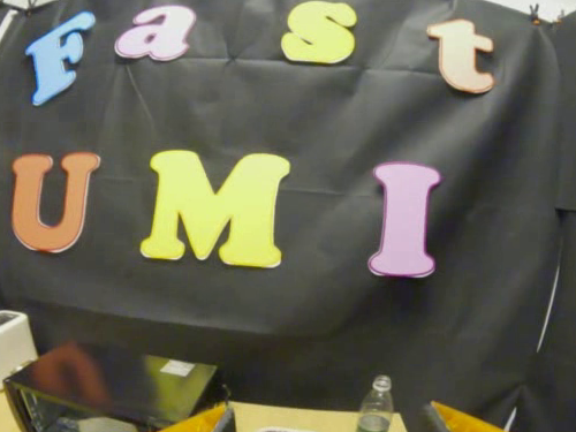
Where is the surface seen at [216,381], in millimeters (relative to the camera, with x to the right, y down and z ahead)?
(-133, 323, 581)

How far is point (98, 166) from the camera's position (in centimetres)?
87.2

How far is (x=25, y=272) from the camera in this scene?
0.836 meters

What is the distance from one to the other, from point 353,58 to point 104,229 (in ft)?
2.607

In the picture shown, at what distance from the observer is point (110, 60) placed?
0.888 meters

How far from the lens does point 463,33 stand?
0.850 m

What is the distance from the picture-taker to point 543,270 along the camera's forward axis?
31.09 inches

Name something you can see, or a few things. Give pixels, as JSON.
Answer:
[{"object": "water bottle", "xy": [372, 421]}]

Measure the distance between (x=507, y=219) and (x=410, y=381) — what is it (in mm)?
531

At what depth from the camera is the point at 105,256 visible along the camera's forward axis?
855 mm

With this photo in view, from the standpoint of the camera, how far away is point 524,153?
821mm

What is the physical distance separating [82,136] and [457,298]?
3.546ft

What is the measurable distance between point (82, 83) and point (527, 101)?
4.019ft

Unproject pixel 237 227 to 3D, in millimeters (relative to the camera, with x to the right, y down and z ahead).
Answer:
(-117, 29, 865)

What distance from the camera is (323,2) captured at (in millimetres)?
880
